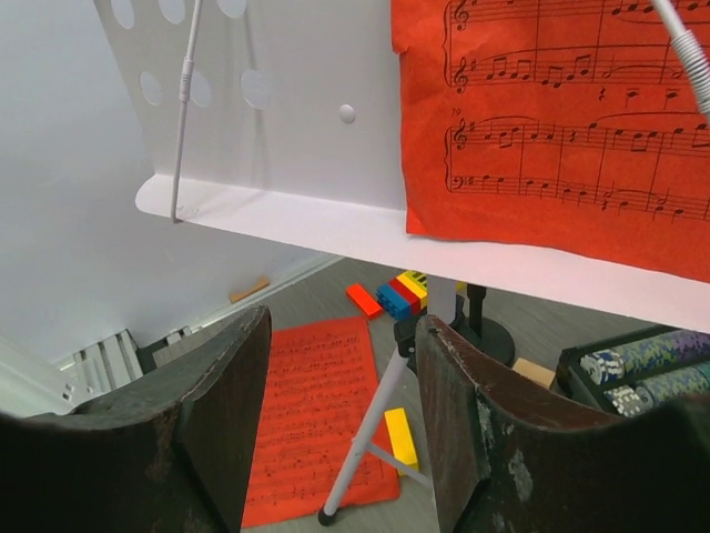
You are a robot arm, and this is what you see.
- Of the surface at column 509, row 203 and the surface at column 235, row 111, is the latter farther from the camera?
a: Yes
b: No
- a
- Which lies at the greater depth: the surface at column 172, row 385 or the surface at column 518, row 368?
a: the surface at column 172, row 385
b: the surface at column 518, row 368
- b
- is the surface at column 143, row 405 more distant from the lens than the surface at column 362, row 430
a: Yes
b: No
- b
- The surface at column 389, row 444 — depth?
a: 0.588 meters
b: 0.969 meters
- a
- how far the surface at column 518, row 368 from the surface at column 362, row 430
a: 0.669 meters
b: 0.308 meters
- b
